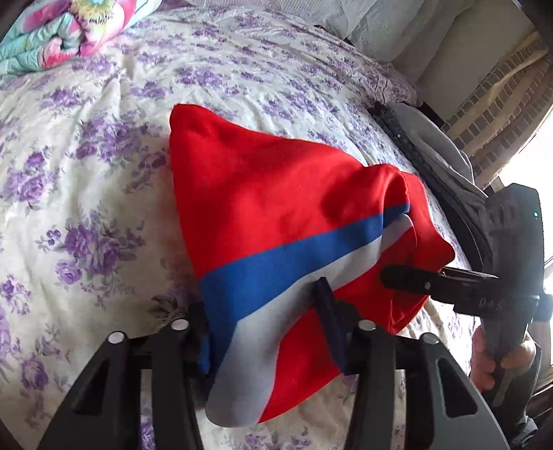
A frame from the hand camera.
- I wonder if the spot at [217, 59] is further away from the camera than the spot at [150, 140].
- Yes
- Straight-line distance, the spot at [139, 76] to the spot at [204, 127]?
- Around 6.7 inches
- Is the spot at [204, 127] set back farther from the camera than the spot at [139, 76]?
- No
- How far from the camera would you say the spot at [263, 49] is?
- Around 15.5 inches
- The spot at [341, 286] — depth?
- Around 5.0 inches
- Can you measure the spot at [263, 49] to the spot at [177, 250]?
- Around 19.8 inches
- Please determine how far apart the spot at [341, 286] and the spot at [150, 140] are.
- Around 6.9 inches
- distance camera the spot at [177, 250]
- Around 4.5 inches
